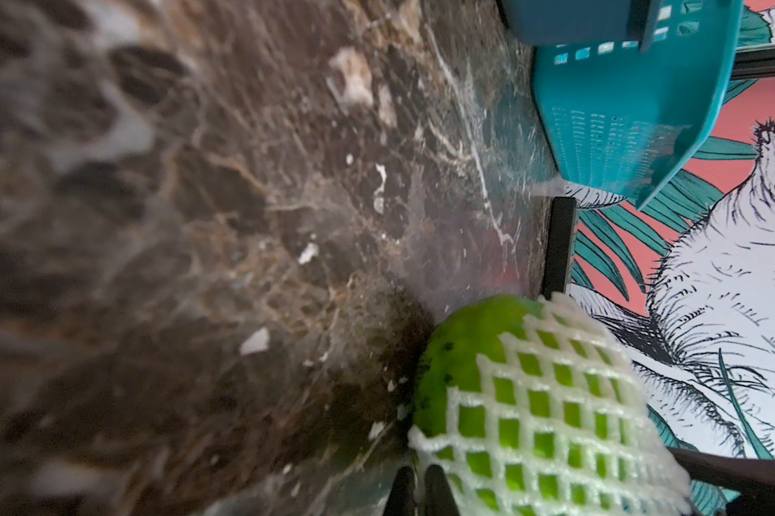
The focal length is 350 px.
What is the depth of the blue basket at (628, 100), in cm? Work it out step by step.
True span ≈ 11.2 cm
Edge pixels: (535, 67), (720, 102)
Span in pixels = √((720 - 535)² + (102 - 67)²) = 188 px
Distance from the camera = focal length × true span / span in pixels = 350 × 11.2 / 188 = 20.9 cm
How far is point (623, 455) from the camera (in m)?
0.097
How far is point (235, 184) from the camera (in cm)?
5.8
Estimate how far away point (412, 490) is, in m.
0.085
